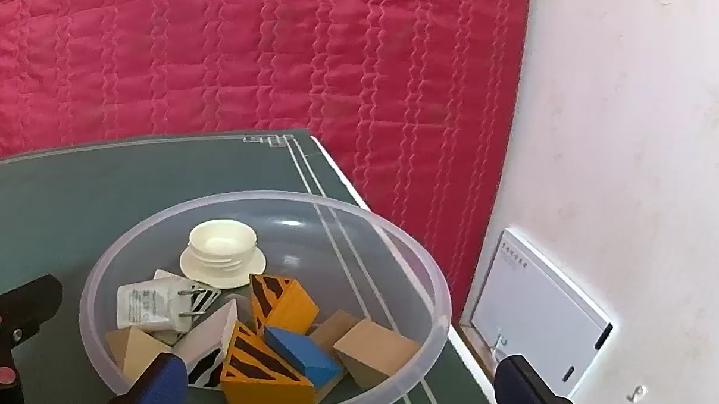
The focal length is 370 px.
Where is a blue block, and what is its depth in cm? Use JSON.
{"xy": [293, 346], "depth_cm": 16.5}
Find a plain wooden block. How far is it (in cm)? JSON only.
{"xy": [372, 351], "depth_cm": 18.0}
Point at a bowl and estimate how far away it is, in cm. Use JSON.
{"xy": [356, 263], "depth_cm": 29.2}
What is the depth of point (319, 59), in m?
0.615
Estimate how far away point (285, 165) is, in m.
0.476
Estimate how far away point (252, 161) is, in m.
0.479
